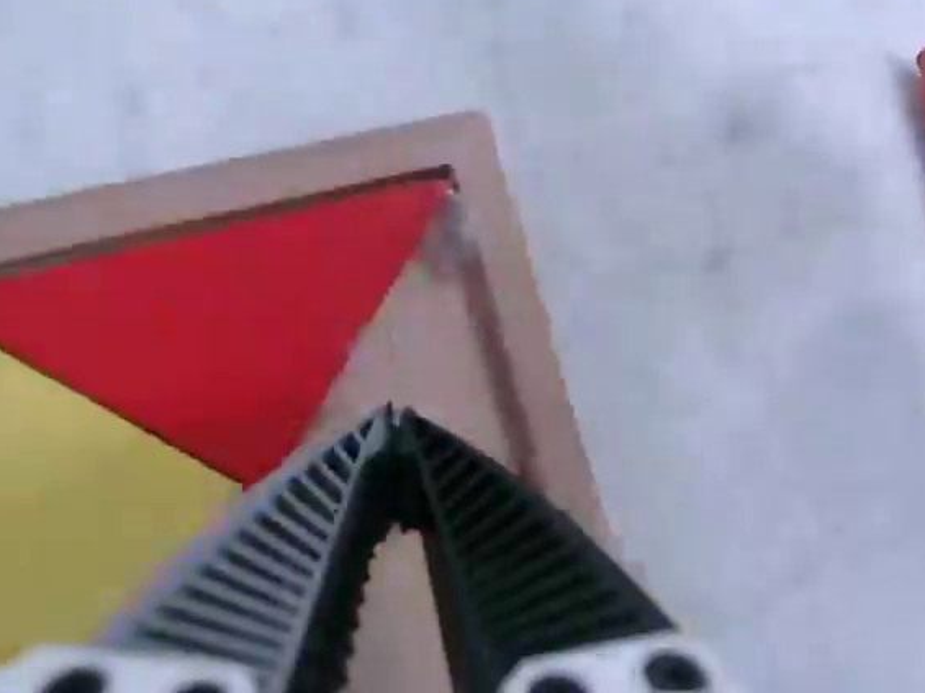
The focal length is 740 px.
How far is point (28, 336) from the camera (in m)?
0.134
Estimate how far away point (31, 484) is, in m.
0.131
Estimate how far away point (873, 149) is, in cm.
16.6
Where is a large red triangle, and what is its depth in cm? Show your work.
Location: (212, 317)
Opposite edges: (186, 231), (243, 481)
Span in pixels = √((243 - 186)² + (481 - 231)²) = 256 px
Real span ≈ 4.8 cm
Depth = focal length · real span / span in pixels = 740 · 4.8 / 256 = 13.9 cm
